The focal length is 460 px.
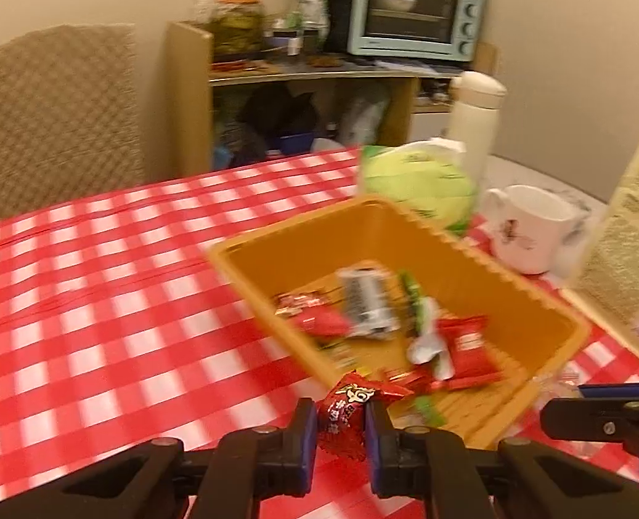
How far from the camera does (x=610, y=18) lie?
0.899 metres

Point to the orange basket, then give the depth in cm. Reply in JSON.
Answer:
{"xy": [533, 302], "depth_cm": 37.4}

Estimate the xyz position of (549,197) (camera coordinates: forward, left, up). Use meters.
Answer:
(0.515, -0.282, 0.081)

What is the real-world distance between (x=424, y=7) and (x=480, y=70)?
0.280 meters

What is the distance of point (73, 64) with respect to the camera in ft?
3.081

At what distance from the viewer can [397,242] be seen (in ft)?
1.588

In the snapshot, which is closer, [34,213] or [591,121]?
[34,213]

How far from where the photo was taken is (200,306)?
429 millimetres

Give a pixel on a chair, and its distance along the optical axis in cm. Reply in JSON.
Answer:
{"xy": [57, 117], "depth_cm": 97.3}

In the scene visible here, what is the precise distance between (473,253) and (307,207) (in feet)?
0.823

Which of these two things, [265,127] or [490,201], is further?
[265,127]

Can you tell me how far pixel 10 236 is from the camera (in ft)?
1.643

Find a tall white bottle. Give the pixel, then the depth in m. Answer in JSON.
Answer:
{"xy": [475, 117], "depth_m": 0.575}

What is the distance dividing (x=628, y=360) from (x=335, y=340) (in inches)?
12.53

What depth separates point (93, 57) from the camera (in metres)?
0.959

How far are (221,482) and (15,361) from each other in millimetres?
380

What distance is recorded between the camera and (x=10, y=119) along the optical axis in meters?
0.899

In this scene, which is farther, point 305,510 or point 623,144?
point 623,144

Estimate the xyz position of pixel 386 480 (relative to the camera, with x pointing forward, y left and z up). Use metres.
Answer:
(0.092, -0.014, -0.048)

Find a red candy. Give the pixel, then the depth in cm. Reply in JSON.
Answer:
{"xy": [347, 416], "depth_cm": 14.0}

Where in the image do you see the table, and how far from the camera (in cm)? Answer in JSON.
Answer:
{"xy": [48, 302], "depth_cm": 40.9}

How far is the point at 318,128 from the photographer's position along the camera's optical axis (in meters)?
1.433

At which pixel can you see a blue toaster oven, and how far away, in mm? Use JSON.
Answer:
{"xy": [419, 7], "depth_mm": 1211}
